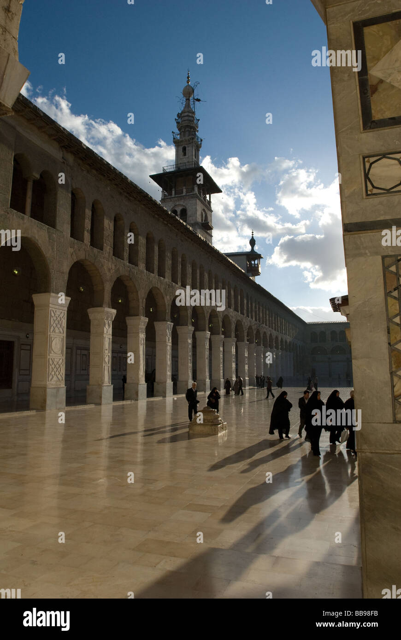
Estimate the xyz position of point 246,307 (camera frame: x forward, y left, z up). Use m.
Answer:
(37.75, -4.23, 1.13)

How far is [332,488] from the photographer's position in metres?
5.45

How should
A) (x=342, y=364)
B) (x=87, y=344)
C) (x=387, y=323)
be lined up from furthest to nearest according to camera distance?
(x=342, y=364), (x=87, y=344), (x=387, y=323)

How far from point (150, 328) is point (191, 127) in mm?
28979

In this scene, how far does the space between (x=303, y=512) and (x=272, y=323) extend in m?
44.0

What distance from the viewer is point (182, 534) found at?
388cm

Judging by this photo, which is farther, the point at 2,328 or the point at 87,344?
the point at 87,344

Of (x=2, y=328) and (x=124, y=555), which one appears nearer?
(x=124, y=555)

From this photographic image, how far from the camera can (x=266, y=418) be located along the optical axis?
1366 cm

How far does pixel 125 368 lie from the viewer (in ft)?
92.6

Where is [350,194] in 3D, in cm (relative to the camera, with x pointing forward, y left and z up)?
(306, -113, 94)

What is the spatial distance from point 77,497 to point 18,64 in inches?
186

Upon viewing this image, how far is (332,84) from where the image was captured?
325 cm

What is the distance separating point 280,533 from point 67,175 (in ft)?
51.5

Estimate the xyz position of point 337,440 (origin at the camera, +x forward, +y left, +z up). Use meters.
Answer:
(9.19, -3.08, -2.70)

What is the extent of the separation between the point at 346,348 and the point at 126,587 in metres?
72.5

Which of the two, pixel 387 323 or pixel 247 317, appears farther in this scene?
pixel 247 317

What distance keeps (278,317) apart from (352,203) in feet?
161

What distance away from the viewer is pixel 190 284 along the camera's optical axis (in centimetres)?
2655

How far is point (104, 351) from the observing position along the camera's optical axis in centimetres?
1777

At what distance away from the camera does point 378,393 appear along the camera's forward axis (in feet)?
9.37

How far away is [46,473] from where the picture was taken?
6074 mm

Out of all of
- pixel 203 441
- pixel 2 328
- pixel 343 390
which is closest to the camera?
pixel 203 441
